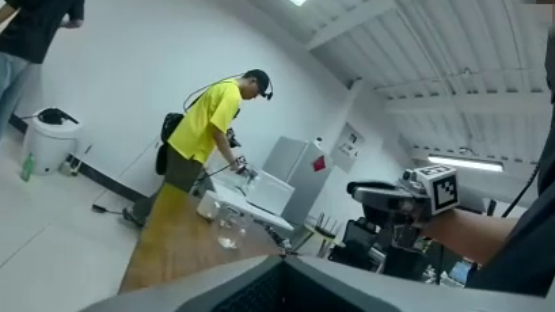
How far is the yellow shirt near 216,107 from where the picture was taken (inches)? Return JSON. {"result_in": 55.2}
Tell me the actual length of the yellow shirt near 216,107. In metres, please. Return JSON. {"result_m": 0.655}
